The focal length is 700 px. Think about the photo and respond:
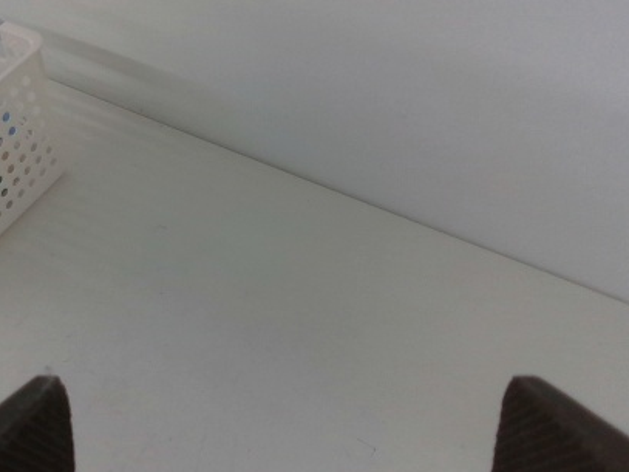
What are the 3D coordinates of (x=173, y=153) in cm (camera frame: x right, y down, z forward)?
(-14.1, -8.3, 69.5)

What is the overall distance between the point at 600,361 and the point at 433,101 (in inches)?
9.13

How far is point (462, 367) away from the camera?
544 mm

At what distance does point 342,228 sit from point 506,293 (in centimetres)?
14.7

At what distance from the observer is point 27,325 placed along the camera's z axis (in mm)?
554

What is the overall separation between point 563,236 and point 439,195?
102 mm

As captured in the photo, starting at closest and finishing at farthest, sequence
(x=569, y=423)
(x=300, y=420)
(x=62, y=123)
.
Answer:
(x=569, y=423)
(x=300, y=420)
(x=62, y=123)

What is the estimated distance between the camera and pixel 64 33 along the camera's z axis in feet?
2.307

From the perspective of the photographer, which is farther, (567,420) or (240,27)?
(240,27)

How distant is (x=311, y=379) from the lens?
20.91 inches

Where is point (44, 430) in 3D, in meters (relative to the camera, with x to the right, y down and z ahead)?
(-0.040, 0.029, 0.100)

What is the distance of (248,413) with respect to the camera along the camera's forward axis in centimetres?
51.0

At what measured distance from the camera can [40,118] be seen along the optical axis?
60.5 centimetres

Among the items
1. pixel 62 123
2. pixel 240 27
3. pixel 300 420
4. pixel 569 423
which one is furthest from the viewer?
pixel 62 123

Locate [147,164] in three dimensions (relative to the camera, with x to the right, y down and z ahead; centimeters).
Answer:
(-16.6, -7.1, 68.3)

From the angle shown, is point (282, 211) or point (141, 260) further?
point (282, 211)

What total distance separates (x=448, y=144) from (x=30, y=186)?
1.233ft

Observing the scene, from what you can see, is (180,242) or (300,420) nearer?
(300,420)

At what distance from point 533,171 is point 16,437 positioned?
51.5cm

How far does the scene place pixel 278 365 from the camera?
538 millimetres

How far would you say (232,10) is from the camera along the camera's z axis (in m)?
0.578

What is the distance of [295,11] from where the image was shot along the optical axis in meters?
0.551

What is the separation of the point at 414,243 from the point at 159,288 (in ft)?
0.737
